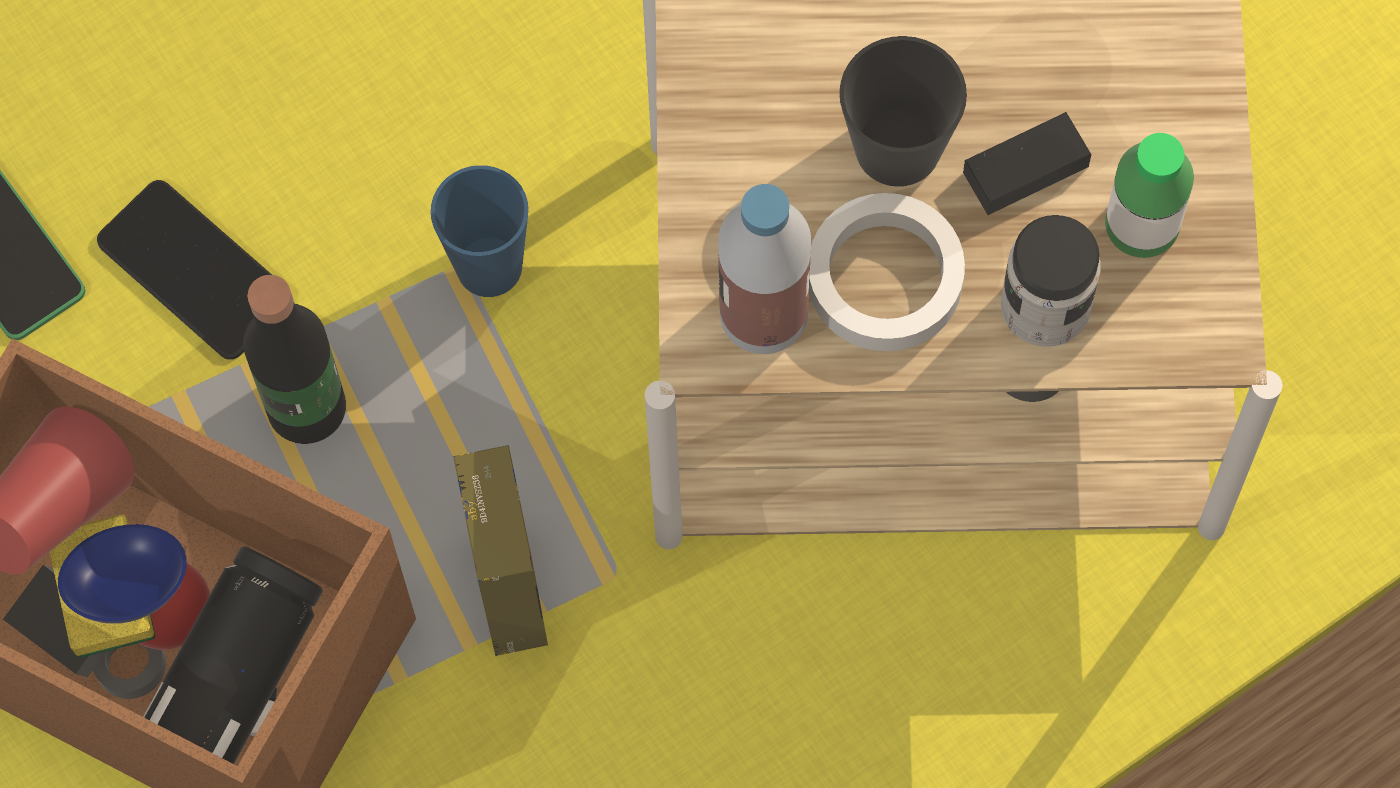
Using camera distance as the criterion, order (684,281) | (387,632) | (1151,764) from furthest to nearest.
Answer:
(1151,764) > (387,632) > (684,281)

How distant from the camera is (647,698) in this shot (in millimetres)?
2706

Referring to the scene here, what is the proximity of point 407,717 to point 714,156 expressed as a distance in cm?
49.4

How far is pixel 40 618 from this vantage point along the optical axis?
2672 millimetres

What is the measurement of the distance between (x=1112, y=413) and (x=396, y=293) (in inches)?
22.35

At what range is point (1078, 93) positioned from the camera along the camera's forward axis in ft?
8.284

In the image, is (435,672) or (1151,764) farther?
(1151,764)

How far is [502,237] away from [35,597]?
0.448 m

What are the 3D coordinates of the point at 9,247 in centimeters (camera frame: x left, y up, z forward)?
(52.6, 11.2, 282.3)

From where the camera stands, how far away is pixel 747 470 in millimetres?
2759

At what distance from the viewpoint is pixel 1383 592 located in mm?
2744

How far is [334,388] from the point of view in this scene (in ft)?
8.922

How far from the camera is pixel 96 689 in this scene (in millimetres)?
2710

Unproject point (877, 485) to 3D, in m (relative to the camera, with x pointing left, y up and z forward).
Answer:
(-0.132, -0.068, 2.754)

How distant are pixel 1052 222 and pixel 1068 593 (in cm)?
42.9

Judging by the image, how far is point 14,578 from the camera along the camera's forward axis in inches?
107.84

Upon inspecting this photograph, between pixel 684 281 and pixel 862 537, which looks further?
pixel 862 537
